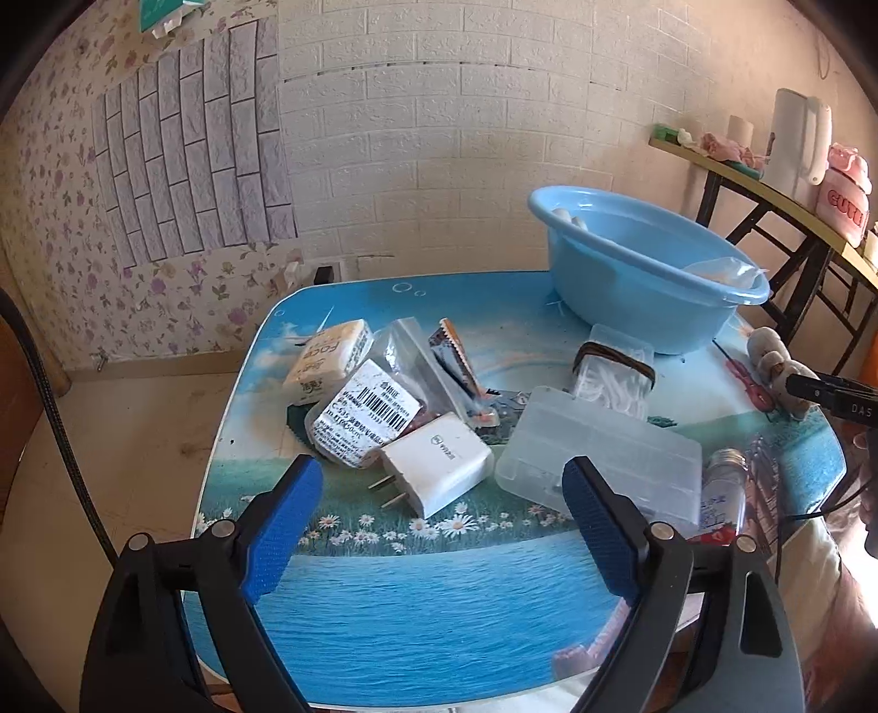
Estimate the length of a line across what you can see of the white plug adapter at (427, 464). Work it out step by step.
True size ≈ 3.9 cm
Edges: (408, 435), (452, 501)
Size in the image = √((452 - 408)² + (501 - 435)²) = 79 px
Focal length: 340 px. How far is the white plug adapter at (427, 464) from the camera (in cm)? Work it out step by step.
Distance from the camera = focal length · true size / size in the image = 340 · 3.9 / 79 = 16.8 cm
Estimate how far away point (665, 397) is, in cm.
21.6
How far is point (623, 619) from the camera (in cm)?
10.9
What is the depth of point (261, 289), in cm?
81.7
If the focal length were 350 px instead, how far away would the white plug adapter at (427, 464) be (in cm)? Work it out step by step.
Distance from the camera = focal length · true size / size in the image = 350 · 3.9 / 79 = 17.3 cm
